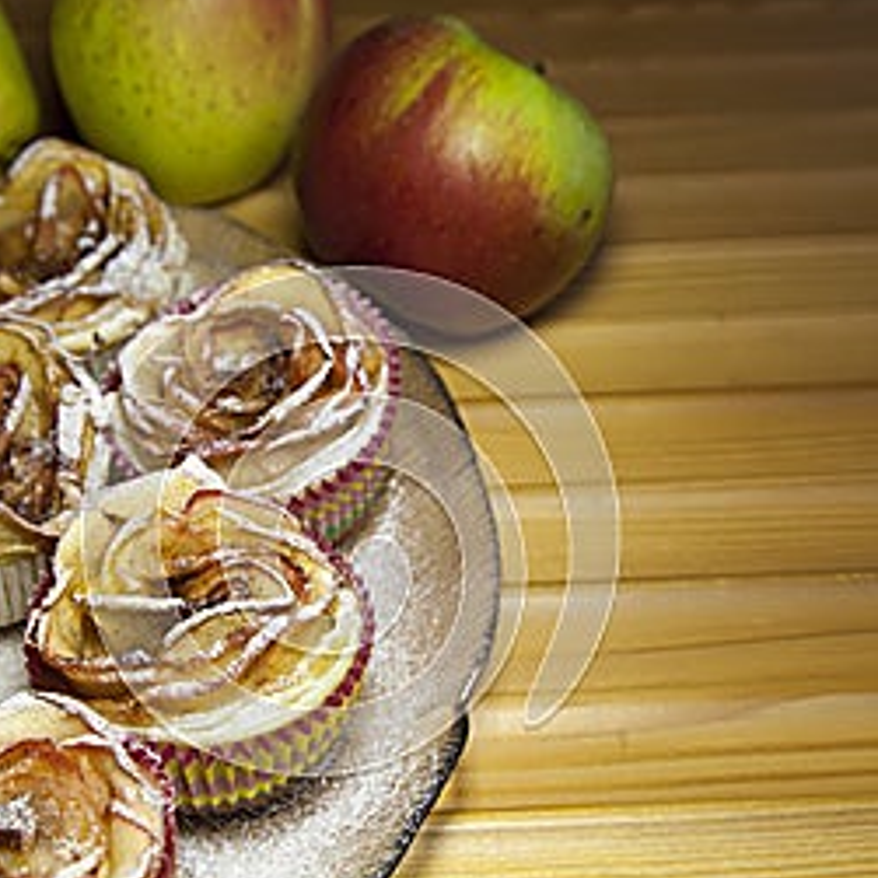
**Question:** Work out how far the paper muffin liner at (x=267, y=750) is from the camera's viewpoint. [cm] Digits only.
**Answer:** 60.3

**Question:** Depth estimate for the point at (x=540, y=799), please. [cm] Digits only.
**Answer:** 64.0

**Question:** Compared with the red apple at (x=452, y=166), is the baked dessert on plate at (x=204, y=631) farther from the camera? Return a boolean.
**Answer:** False

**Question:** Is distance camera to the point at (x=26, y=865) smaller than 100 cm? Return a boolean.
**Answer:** True

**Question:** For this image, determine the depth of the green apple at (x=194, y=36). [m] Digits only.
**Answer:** 0.757

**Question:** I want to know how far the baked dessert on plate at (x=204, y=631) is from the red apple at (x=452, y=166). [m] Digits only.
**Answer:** 0.162

